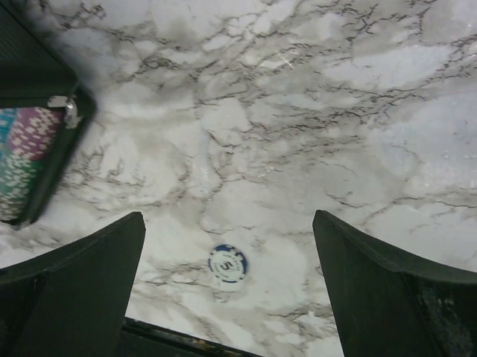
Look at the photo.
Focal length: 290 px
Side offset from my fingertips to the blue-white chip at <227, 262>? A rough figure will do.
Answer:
left: 6 millimetres
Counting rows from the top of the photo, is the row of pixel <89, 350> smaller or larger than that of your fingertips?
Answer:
larger
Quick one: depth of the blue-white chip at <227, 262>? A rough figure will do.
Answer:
around 287 millimetres
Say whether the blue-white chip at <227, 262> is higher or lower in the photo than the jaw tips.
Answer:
lower
